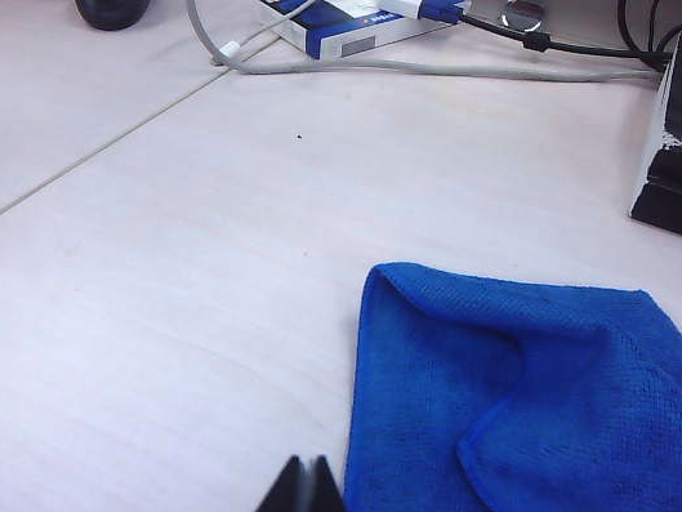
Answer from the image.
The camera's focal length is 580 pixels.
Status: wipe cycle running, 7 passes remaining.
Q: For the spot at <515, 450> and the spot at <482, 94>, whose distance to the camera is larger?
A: the spot at <482, 94>
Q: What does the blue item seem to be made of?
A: It seems to be made of soft, fuzzy fabric, like microfibre.
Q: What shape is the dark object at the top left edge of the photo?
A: The part in view is smooth and rounded.
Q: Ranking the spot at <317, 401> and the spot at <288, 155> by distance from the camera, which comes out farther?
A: the spot at <288, 155>
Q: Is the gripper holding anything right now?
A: No, the gripper doesn't appear to be holding anything.
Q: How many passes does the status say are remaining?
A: The status says 7 passes are remaining.
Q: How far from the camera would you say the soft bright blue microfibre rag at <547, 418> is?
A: 23.2 cm
